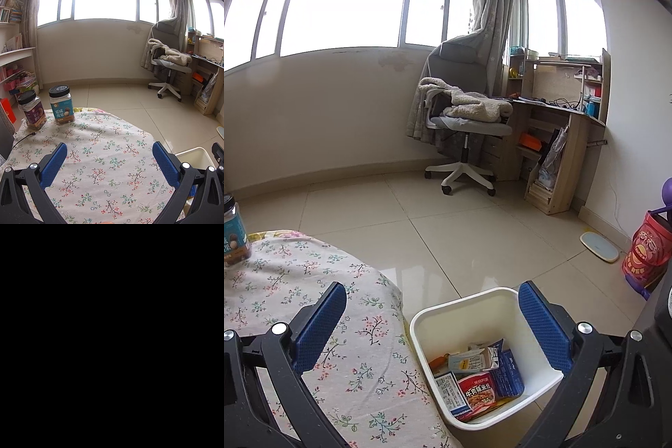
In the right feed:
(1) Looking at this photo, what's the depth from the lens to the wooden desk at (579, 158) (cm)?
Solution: About 119.6 cm
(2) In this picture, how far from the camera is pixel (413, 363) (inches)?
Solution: About 10.1 in
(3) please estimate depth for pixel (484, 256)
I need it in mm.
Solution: About 900 mm
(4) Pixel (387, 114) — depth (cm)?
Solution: About 142.5 cm
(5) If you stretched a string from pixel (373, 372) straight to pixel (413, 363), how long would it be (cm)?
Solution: About 6.0 cm
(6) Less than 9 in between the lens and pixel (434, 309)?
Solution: No
